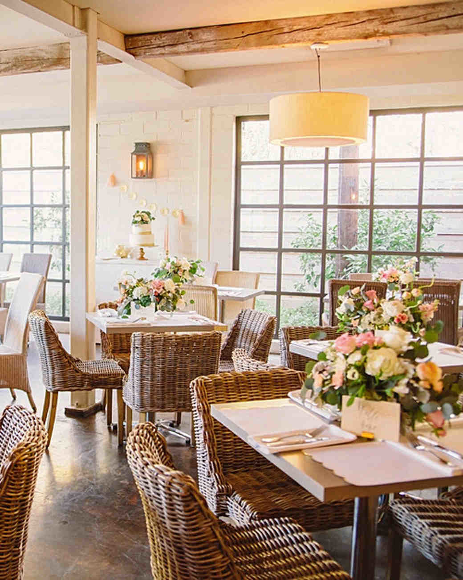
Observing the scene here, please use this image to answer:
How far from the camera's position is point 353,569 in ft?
6.63

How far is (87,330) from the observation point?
4.98 metres

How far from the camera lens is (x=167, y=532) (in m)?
1.67

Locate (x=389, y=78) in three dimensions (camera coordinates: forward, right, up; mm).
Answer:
(6102, 1457, 1944)

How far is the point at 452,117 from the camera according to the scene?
6809 mm

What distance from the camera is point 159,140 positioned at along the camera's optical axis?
25.6 ft

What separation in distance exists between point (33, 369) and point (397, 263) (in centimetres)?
372

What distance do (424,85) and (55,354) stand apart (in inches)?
166

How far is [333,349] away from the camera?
6.94 ft

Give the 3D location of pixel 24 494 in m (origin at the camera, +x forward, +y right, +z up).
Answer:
(1.83, -0.57, -0.56)

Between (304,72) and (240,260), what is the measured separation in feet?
7.52

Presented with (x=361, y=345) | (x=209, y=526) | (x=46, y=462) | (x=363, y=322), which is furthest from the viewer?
(x=46, y=462)

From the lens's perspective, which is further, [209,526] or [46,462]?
[46,462]

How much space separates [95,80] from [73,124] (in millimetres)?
380

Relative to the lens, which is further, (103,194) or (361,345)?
(103,194)

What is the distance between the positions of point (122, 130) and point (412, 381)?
6.62 meters

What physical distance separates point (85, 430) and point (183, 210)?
3652 mm

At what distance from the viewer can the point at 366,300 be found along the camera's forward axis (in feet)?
10.4

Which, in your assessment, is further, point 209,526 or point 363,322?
point 363,322

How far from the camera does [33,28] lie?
567cm

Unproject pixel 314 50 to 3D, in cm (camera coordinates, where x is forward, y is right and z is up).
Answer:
(596, 74, 215)

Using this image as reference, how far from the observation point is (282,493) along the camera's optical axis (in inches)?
97.9

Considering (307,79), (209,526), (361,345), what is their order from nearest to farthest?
(209,526) < (361,345) < (307,79)
